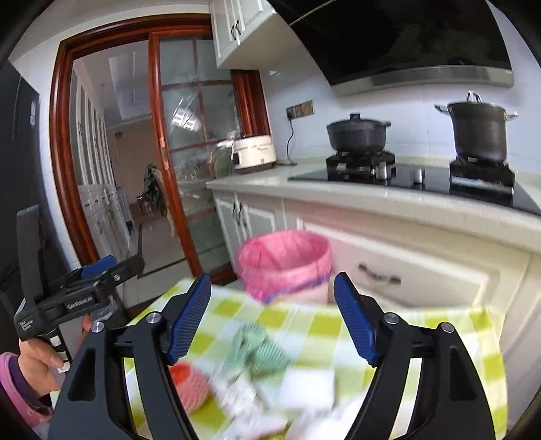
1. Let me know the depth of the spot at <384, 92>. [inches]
29.2 in.
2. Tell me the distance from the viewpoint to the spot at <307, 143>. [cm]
128.2 cm.
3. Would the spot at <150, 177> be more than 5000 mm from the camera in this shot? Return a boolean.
False
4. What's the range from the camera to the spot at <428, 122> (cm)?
63.0 cm.
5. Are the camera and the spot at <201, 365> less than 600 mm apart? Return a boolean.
True
